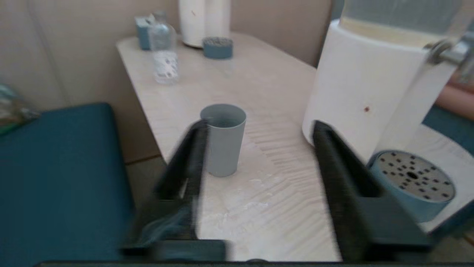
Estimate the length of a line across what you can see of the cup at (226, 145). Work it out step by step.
Real span ≈ 12.5 cm
Endpoints: (221, 103), (230, 175)
Span in pixels = √((230 − 221)² + (175 − 103)²) = 73 px
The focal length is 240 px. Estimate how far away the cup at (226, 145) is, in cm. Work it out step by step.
Depth = focal length × real span / span in pixels = 240 × 12.5 / 73 = 41.1 cm
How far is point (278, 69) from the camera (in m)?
0.888
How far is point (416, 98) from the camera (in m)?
0.373
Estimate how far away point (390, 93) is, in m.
0.363
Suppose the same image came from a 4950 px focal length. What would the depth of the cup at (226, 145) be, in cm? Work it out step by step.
Depth = focal length × real span / span in pixels = 4950 × 12.5 / 73 = 847.6 cm
